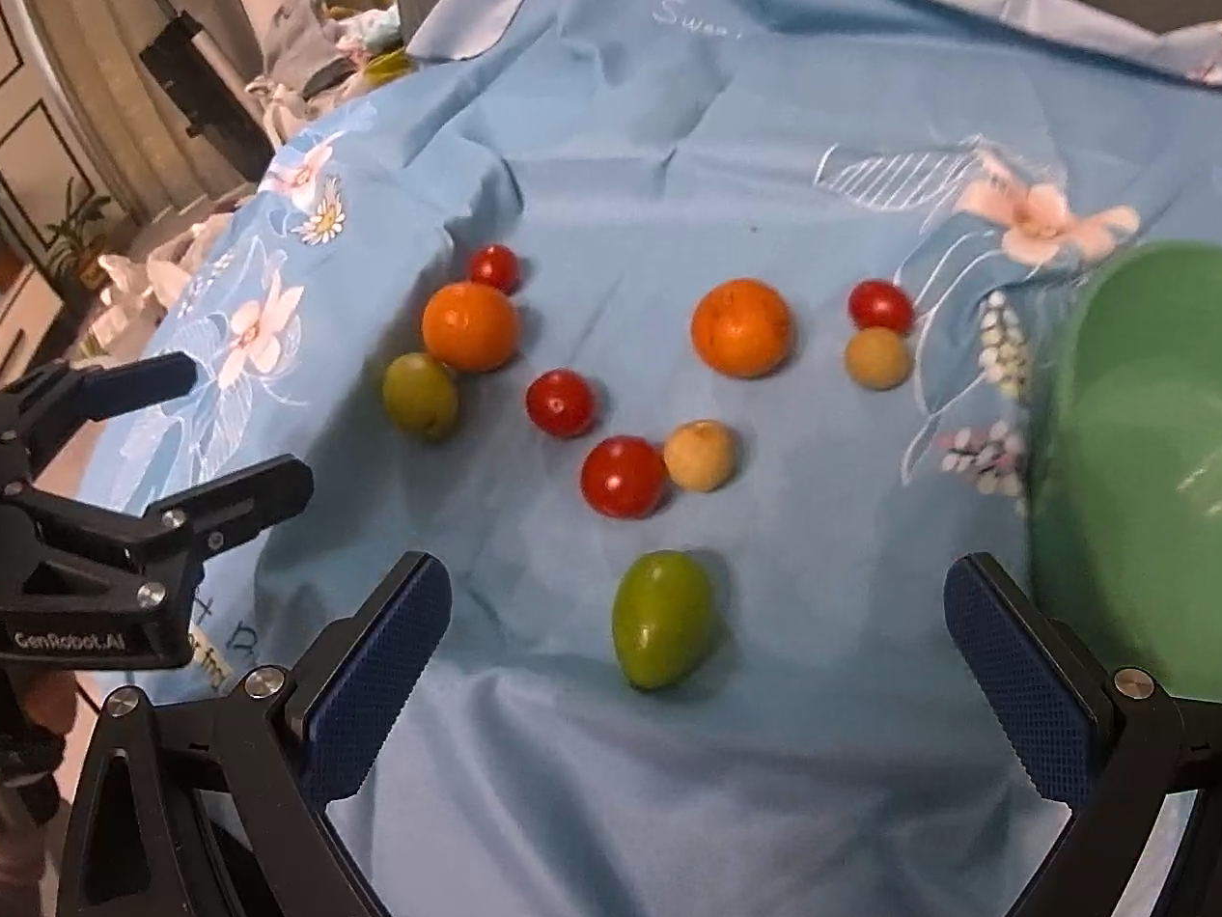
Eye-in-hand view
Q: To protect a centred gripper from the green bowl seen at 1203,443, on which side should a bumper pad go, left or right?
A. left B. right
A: B
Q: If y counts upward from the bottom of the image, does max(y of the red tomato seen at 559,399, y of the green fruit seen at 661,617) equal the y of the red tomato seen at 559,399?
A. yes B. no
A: A
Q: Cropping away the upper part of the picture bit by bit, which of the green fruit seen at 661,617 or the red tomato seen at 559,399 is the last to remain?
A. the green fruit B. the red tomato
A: A
